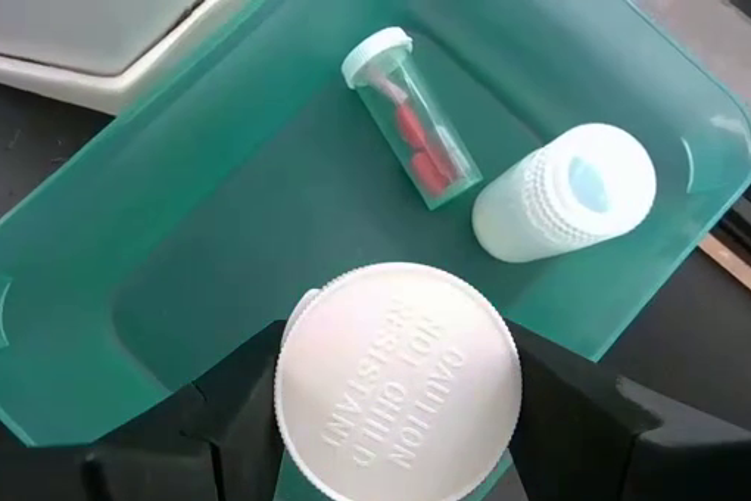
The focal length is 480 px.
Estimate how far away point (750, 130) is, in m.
0.121
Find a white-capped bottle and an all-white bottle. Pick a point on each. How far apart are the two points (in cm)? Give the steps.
White-capped bottle: at (396, 386), depth: about 8.4 cm
All-white bottle: at (566, 193), depth: about 12.6 cm
Difference in the image plane: about 6.3 cm
Depth difference = 12.6 - 8.4 = 4.2 cm
Straight-line distance = sqrt(difference in the image plane^2 + depth difference^2) = sqrt(6.3^2 + 4.2^2) = 7.6 cm
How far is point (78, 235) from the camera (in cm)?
13.1
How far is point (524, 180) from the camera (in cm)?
13.8
